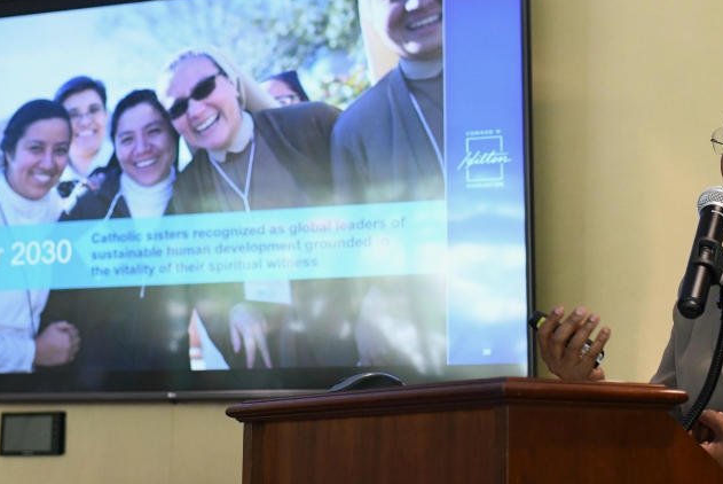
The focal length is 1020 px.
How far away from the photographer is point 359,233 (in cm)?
305

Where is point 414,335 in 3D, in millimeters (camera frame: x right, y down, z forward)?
(152, 270, 2928)

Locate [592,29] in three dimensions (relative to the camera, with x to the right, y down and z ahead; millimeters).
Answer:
(691, -635, 3006)

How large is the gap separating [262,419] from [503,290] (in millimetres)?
1543

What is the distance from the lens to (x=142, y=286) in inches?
128

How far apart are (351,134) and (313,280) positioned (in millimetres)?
455

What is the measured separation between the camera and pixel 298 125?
316 centimetres

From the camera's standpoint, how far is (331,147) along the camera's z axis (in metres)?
3.11

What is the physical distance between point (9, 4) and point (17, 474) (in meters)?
1.57

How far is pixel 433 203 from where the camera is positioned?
2972mm

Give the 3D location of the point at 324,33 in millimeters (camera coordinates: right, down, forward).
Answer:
(-112, -643, 3176)

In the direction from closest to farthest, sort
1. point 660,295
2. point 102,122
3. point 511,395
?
point 511,395 → point 660,295 → point 102,122

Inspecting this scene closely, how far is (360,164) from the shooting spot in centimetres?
308

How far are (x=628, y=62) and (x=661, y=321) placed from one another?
77 centimetres

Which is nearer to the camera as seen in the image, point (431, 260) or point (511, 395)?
point (511, 395)

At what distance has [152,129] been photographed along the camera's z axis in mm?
3315

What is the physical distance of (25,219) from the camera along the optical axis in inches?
135

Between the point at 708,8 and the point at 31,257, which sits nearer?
the point at 708,8

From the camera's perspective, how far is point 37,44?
3524mm

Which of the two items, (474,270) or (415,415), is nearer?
(415,415)

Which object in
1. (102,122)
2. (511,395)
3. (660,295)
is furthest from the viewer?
(102,122)

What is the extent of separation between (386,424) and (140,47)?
245 cm

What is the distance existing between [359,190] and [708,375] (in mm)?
1663
